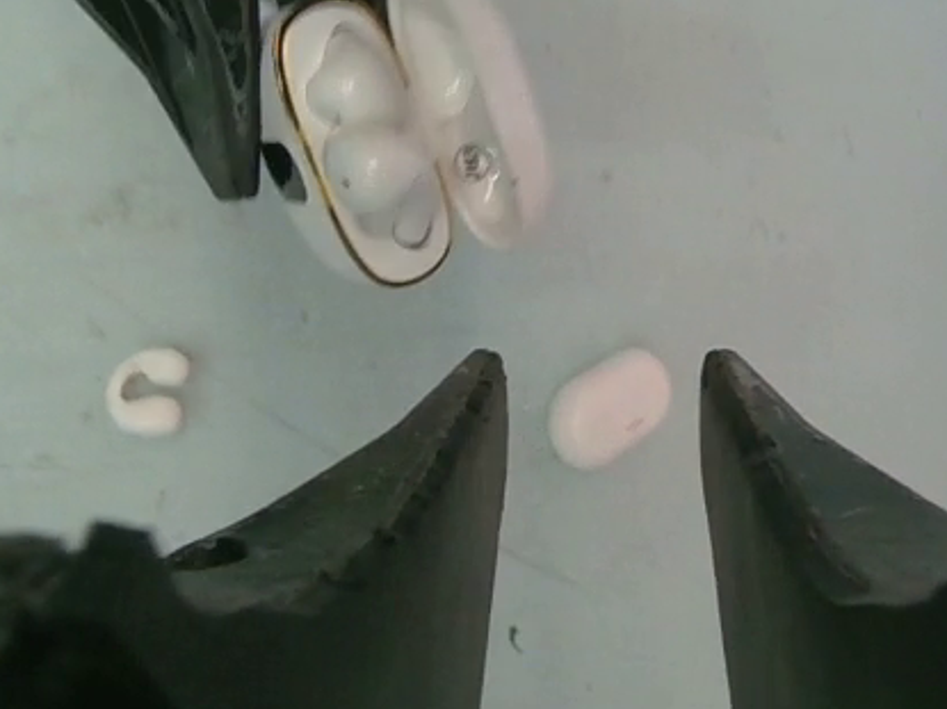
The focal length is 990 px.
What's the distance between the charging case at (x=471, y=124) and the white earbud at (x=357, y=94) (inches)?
0.8in
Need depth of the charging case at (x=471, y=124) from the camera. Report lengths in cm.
17.3cm
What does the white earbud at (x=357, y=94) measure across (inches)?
0.6in
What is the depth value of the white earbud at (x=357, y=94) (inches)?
6.5in
